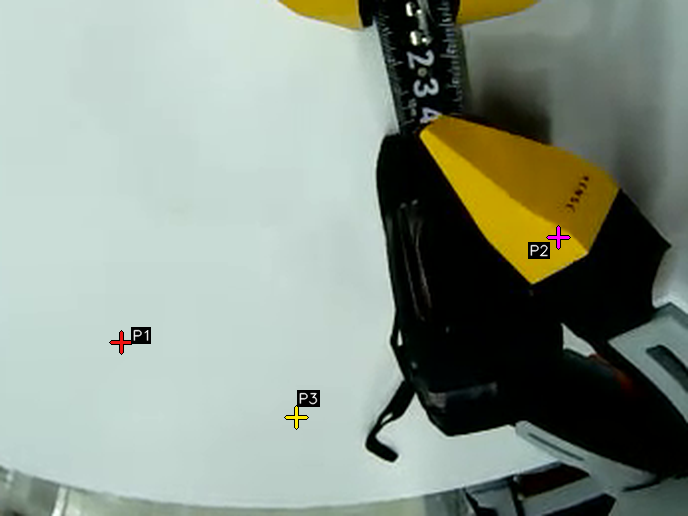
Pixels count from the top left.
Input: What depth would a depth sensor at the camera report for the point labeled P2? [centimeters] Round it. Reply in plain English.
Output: Looking through the camera, the point labeled P2 is about 8 centimetres away.
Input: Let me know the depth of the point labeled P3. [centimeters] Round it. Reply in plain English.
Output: The range from the camera to the point labeled P3 is 25 centimetres.
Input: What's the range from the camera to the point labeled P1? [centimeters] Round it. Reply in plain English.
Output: The point labeled P1 lies at roughly 21 centimetres from the camera.
